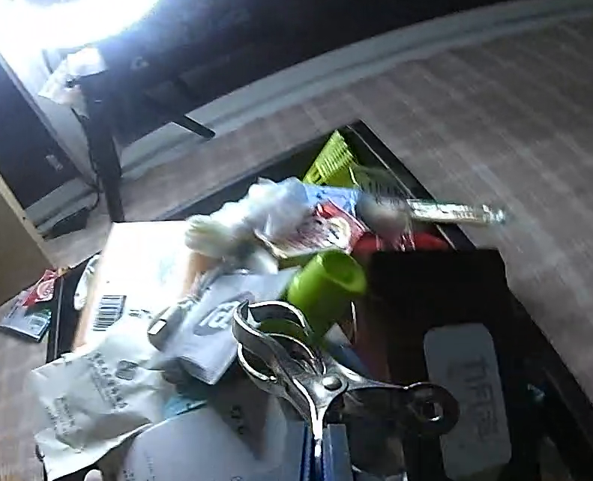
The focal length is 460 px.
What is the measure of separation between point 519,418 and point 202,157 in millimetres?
462

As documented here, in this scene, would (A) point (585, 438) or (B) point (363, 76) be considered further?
(B) point (363, 76)

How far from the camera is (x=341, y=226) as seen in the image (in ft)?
0.908

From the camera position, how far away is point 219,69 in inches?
22.96

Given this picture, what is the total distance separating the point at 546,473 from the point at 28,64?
0.616 m

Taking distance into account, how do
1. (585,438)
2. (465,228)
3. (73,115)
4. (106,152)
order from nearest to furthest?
(585,438), (465,228), (106,152), (73,115)

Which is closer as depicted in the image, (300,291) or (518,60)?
(300,291)

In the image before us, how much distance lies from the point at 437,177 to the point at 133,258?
25.8 centimetres

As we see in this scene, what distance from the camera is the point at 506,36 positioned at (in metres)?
0.544

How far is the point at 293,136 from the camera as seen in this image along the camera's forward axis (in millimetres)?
512

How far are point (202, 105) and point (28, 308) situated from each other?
1.128ft

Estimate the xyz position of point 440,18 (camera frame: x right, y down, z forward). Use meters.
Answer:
(0.198, -0.326, 0.586)

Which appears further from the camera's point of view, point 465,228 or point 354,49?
point 354,49

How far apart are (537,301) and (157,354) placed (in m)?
0.243

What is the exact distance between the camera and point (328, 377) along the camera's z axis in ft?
0.457

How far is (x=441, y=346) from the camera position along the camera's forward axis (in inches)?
7.73

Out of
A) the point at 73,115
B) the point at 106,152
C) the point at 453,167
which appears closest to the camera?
the point at 453,167

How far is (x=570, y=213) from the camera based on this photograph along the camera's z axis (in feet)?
1.034

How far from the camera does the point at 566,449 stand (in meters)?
0.189

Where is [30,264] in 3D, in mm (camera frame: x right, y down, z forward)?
(-324, 17, 496)

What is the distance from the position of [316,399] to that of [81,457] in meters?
0.166

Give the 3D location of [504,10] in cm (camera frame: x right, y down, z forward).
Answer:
(29.7, -35.3, 57.3)

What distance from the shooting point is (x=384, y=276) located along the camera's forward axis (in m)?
0.205
